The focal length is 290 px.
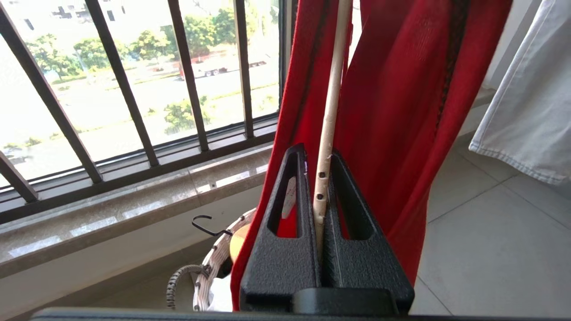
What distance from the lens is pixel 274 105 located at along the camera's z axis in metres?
0.930

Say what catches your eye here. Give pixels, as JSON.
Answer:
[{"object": "thin cream-white wire hanger", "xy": [329, 111]}, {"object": "red short-sleeved T-shirt", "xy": [401, 111]}, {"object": "small round laundry basket", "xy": [214, 263]}, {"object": "pale garment", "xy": [526, 102]}]

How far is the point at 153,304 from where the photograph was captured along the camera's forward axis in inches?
32.54
